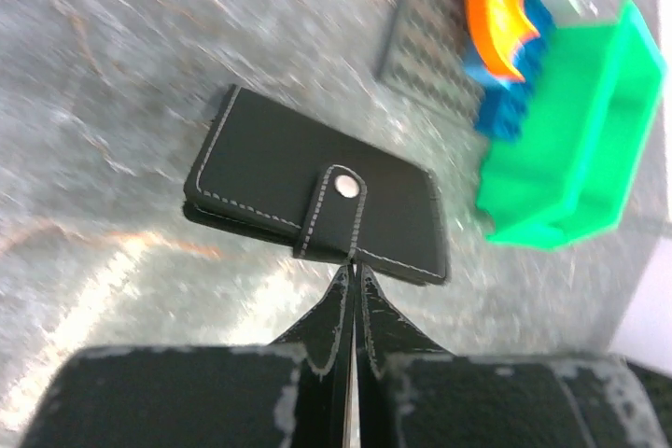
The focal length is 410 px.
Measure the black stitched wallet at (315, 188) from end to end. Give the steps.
Real span ≈ 10.2 cm
Opposite edges: (202, 149), (443, 233)
Span in pixels = √((443 − 202)² + (233 − 149)²) = 255 px
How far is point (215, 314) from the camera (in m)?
0.211
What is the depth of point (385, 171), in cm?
17.4
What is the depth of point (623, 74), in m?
0.343
